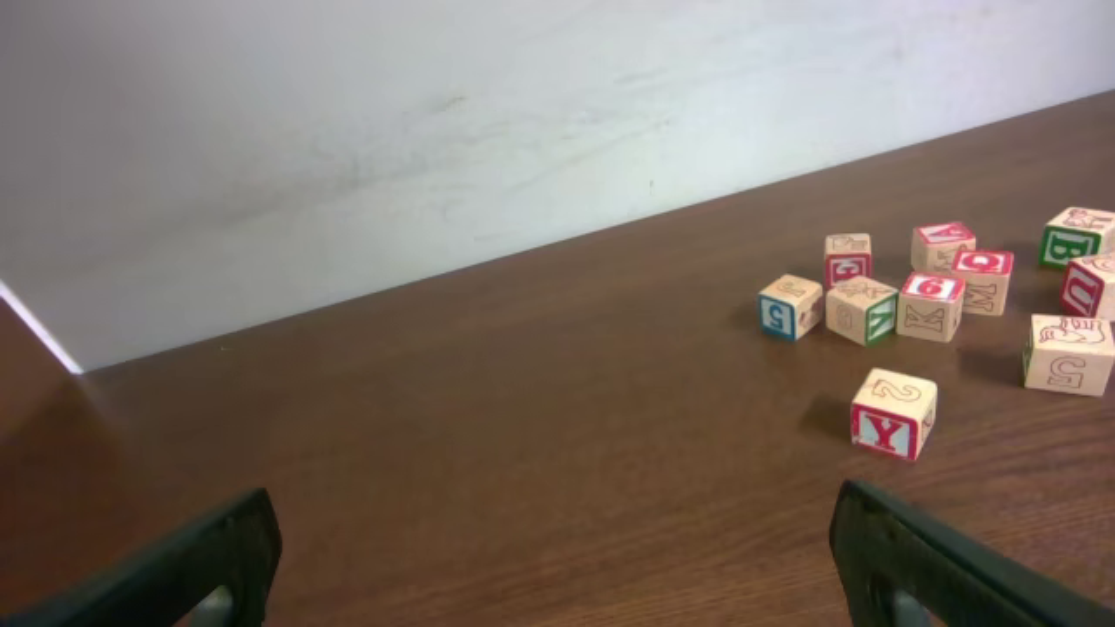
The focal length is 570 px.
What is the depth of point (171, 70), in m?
0.526
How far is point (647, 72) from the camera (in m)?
0.570
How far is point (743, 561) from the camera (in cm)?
25.8
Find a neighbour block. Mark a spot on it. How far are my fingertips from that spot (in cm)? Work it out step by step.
Where the fingertips would meet: pixel (554, 514), depth: about 9.5 cm
Neighbour block: pixel (896, 399), depth: about 28.3 cm
Ahead = object depth - fingertip depth = 28.3 - 9.5 = 18.8 cm
Right of the fingertips: about 17.0 cm
Down from the fingertips: about 0.9 cm
Straight-line distance = sqrt(ahead^2 + right^2 + down^2) = sqrt(18.8^2 + 17.0^2 + 0.9^2) = 25.4 cm
